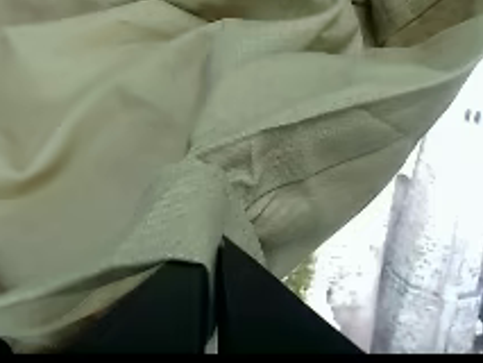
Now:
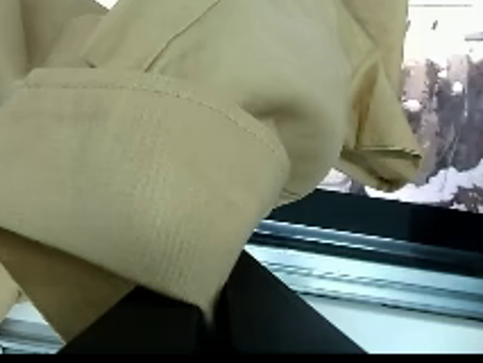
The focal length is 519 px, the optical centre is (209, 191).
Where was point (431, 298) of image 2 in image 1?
out of view
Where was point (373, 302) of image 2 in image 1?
out of view
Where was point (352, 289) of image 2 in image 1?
out of view
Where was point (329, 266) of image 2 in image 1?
out of view
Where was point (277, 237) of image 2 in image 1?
out of view
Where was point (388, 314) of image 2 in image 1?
out of view
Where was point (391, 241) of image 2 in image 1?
out of view
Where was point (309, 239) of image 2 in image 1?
out of view
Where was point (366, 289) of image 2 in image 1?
out of view
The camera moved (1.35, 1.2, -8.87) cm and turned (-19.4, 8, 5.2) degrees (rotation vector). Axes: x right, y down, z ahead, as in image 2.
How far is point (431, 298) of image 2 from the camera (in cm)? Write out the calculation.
In image 1: out of view, so can't triangulate
Depth by eye ≈ 47.3 cm
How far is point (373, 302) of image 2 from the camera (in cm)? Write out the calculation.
In image 1: out of view, so can't triangulate
Depth by eye ≈ 47.8 cm
